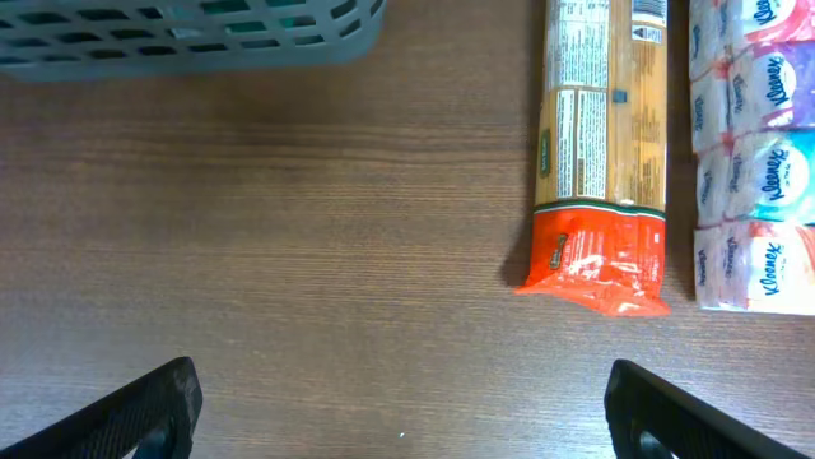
### Current distance from fingertips to the crinkly bag seen at (771, 74)?
A) 11 in B) 22 in
A)

### Please estimate how far the orange pack seen at (599, 235) lies ahead of the gripper tips along its pointing axis.
A) 13 in B) 6 in C) 28 in
B)

### Sideways, where's the orange pack seen at (599, 235) compared to the fingertips?
A) 5 in to the left B) 5 in to the right
B)

